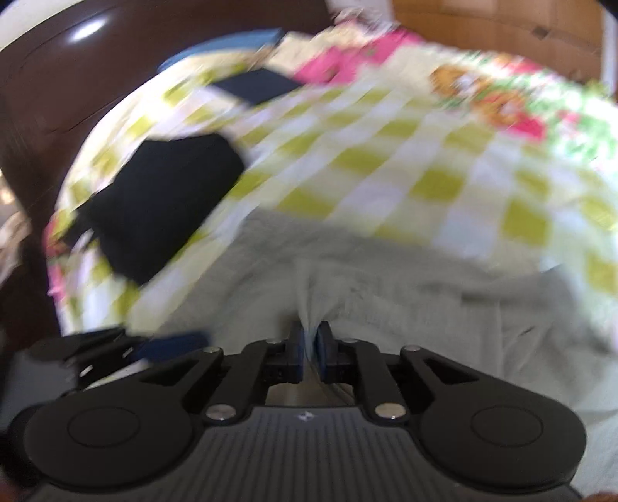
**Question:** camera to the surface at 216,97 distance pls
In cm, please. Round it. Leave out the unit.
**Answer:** 58

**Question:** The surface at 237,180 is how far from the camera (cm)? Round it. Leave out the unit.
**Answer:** 37

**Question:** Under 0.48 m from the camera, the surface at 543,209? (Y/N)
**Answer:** Y

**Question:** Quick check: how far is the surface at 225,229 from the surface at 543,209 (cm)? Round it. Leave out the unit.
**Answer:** 35

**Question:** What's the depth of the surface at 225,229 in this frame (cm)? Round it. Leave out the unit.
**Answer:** 31

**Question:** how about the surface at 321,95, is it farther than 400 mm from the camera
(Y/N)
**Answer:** Y

